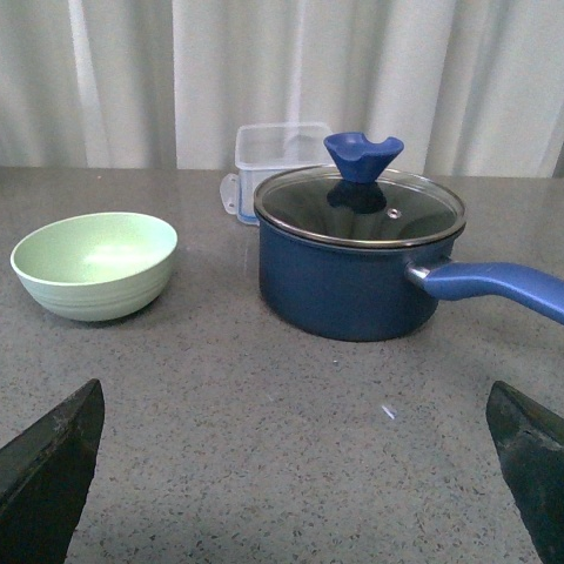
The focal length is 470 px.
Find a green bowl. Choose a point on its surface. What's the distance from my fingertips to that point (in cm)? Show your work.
Where the fingertips would meet: pixel (283, 392), depth: about 10.0 cm
Green bowl: pixel (95, 264), depth: about 43.8 cm
Forward = object depth - fingertip depth = 43.8 - 10.0 = 33.8 cm
Right of the fingertips: about -15.0 cm
Down from the fingertips: about -4.4 cm
Straight-line distance = sqrt(forward^2 + right^2 + down^2) = sqrt(33.8^2 + (-15.0)^2 + (-4.4)^2) = 37.2 cm
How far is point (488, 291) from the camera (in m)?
0.273
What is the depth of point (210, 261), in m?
0.477
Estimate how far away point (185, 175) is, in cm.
71.4
